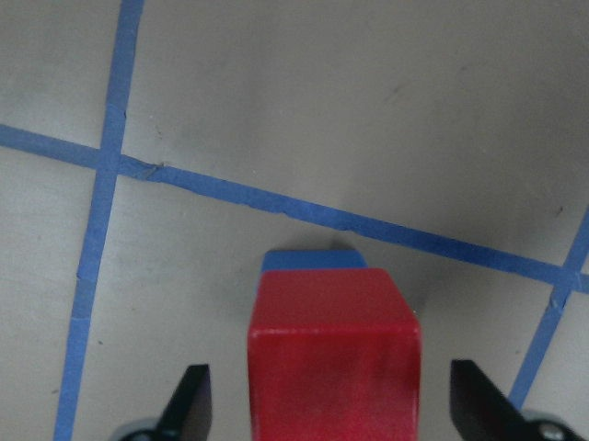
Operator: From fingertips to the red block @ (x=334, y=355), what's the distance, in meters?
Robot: around 0.043 meters
